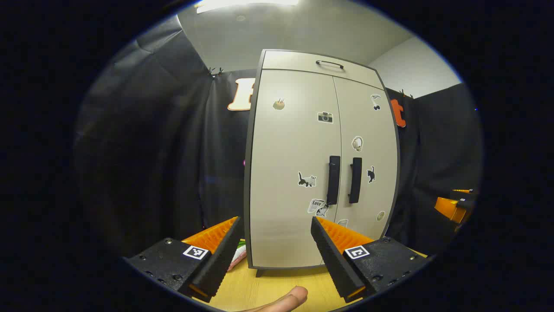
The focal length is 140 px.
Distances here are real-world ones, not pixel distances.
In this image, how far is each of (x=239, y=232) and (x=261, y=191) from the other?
0.248 meters

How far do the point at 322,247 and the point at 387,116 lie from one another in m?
0.569

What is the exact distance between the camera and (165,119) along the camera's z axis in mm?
508

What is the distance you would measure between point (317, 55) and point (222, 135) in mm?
741

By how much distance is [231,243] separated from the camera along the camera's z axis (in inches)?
3.88

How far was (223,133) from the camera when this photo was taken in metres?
0.827

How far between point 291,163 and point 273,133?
4.19 inches

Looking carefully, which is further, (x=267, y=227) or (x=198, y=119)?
(x=198, y=119)

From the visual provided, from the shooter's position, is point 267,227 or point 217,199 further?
point 217,199

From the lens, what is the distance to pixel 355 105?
0.396 meters

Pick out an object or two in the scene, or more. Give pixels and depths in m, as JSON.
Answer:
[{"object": "handle", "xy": [330, 64], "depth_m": 0.405}, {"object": "cream double-door shoe cabinet", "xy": [294, 173], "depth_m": 0.383}]

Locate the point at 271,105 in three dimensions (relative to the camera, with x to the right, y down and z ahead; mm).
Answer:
(-18, -178, 389)

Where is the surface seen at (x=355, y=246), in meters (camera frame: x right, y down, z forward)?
(0.060, 0.078, 0.073)

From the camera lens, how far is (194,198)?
752 millimetres

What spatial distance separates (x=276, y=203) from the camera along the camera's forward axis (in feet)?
1.232

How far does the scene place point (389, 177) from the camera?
38.6 cm

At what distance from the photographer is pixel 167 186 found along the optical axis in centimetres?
53.7
